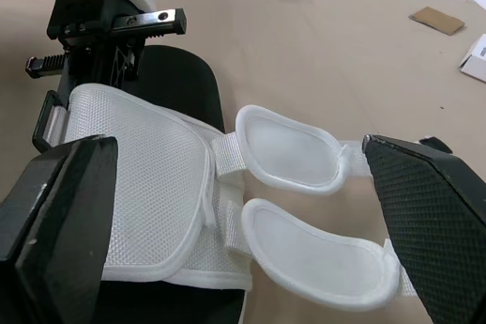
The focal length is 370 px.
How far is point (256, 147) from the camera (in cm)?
20.3
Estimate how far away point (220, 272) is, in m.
0.174
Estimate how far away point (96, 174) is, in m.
0.080
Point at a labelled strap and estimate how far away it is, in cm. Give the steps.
Pixel: (235, 242)
Endpoints: (228, 202), (238, 253)
Size in the image = √((238 - 228)² + (253 - 202)²) = 52 px
Real size ≈ 2.6 cm
Depth = focal length · real size / size in the image = 370 · 2.6 / 52 = 18.5 cm
